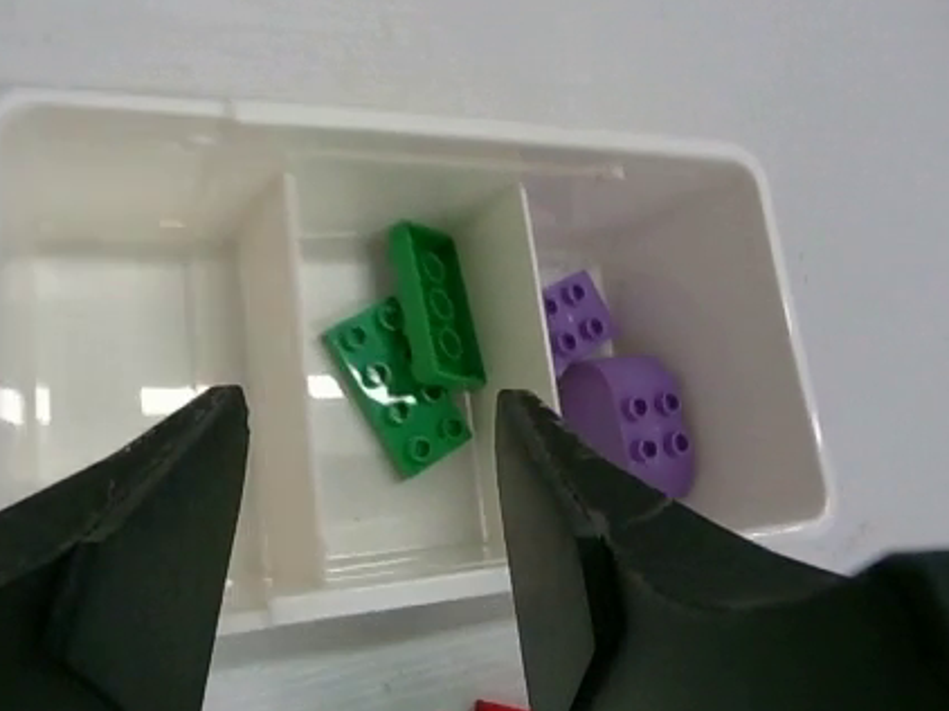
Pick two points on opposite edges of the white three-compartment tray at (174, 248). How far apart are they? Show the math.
True size ≈ 14.3 cm
Edges: (401, 605), (405, 114)
Size in the image = sqrt((405 - 401)^2 + (605 - 114)^2) = 491 px
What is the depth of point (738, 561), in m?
0.076
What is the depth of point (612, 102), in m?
0.438
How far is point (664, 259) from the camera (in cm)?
36.4
